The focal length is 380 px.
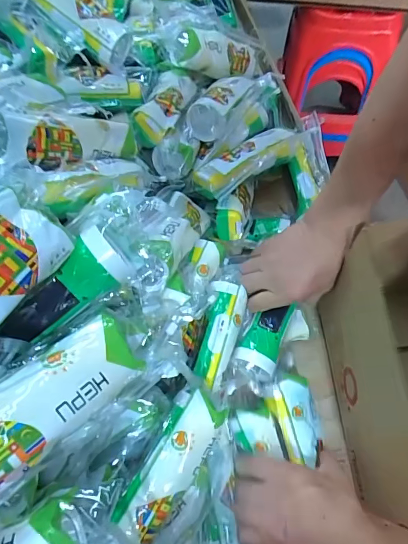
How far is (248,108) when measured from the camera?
58.4 cm

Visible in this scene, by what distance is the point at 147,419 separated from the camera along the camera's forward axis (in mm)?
392

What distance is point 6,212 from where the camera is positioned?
265 millimetres

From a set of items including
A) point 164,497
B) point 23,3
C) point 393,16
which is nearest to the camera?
point 164,497

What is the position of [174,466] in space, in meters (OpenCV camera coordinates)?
(-0.027, 0.178, 0.343)

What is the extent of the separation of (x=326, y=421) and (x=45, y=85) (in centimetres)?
51.0

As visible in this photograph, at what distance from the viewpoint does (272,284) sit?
0.447 meters

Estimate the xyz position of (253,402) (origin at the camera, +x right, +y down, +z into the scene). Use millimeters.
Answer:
(61, 161, 464)

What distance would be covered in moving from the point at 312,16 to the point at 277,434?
50.98 inches

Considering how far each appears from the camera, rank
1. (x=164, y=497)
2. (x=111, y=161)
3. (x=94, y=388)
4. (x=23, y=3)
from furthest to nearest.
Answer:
(x=23, y=3)
(x=111, y=161)
(x=164, y=497)
(x=94, y=388)

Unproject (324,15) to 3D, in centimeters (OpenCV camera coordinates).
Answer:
(37.0, -78.1, 121.2)

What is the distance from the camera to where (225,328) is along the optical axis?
1.484 feet

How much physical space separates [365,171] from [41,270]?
306 millimetres

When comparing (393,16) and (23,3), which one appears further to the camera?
(393,16)

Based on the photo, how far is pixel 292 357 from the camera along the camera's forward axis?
1.683 feet

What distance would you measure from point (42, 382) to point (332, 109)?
2061mm

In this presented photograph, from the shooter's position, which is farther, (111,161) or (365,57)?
(365,57)

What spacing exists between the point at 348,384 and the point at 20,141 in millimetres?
430

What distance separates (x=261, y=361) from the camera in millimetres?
447

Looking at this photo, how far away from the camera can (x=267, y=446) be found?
1.410ft

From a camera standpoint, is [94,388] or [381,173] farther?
[381,173]

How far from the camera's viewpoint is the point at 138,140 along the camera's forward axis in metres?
0.529

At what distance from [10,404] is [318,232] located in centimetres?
33.1
